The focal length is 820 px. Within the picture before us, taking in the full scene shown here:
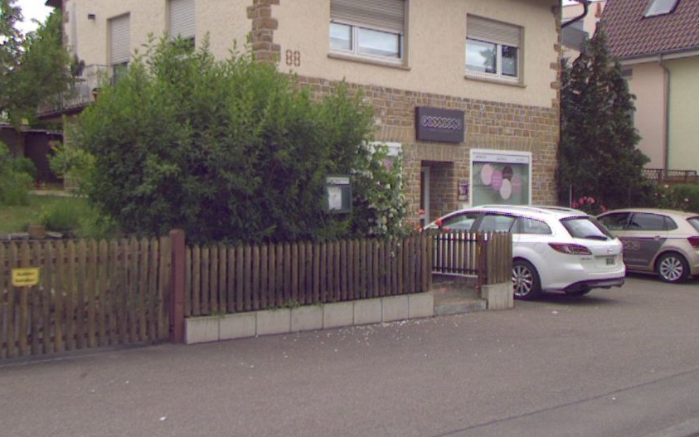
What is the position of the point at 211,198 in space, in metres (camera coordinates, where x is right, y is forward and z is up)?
(-1.58, 9.29, 0.22)

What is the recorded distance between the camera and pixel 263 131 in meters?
9.01

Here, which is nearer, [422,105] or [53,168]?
[53,168]

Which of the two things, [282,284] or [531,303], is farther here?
[531,303]

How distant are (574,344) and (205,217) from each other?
428 cm

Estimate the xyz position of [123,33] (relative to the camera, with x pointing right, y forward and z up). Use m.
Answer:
(-5.45, 19.30, 4.28)

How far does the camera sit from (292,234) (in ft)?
30.6

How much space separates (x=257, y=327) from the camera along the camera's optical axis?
8912mm

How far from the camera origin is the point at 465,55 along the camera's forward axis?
1959 cm

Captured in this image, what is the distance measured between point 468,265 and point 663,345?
4.03 m

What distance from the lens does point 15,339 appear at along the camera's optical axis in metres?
7.03

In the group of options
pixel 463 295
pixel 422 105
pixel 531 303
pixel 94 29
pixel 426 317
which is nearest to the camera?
pixel 426 317

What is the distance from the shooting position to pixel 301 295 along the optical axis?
941 centimetres

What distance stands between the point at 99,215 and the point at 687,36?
1015 inches

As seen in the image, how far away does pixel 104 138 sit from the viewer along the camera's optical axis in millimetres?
8949

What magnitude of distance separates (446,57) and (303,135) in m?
10.4

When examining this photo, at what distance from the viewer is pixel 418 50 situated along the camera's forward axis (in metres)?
18.4

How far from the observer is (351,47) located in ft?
56.5

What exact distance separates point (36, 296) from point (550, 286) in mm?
8543

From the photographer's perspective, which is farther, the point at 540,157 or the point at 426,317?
the point at 540,157

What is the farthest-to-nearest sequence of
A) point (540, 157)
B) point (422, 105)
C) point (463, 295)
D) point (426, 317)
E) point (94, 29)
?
point (540, 157) → point (94, 29) → point (422, 105) → point (463, 295) → point (426, 317)

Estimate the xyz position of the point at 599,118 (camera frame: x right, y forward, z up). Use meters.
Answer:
(6.70, 22.91, 2.59)

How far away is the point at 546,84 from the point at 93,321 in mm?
16813
